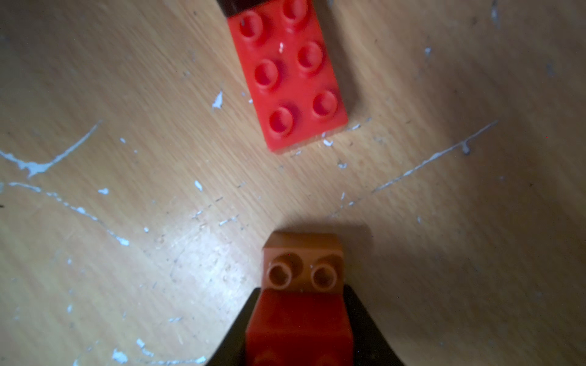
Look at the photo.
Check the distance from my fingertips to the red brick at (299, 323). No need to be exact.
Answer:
About 0.03 m.
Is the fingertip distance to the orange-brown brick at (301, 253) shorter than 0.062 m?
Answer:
Yes.
